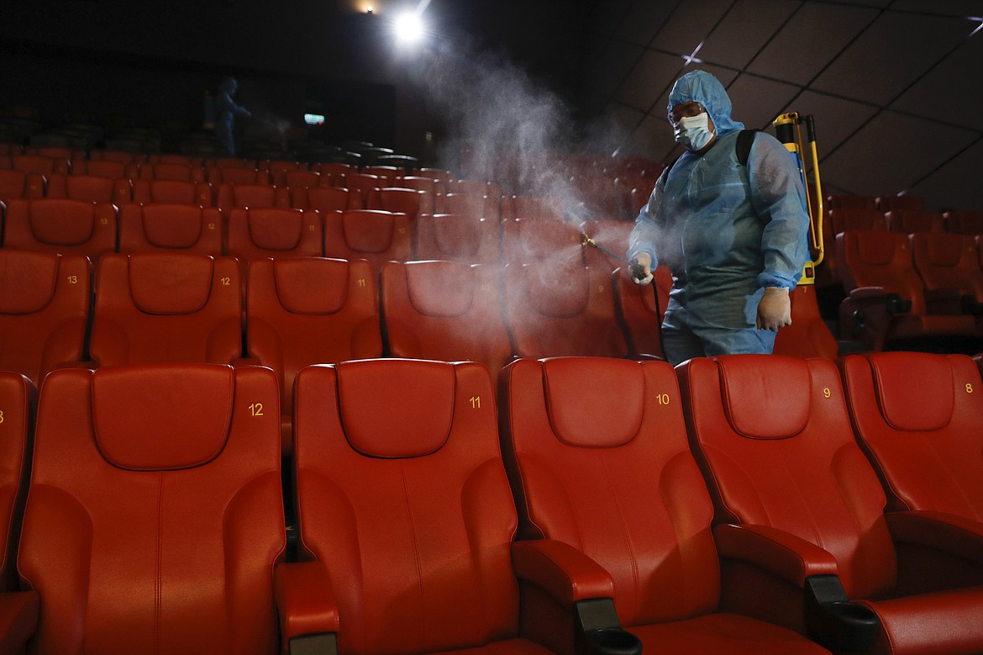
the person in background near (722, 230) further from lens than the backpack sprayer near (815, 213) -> No
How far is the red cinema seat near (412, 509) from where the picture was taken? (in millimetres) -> 1856mm
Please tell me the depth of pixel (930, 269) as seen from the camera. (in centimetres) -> 437.4cm
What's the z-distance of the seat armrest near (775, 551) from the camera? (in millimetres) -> 1827mm
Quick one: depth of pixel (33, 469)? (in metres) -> 1.714m
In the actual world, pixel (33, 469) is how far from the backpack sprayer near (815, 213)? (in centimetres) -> 247.8cm
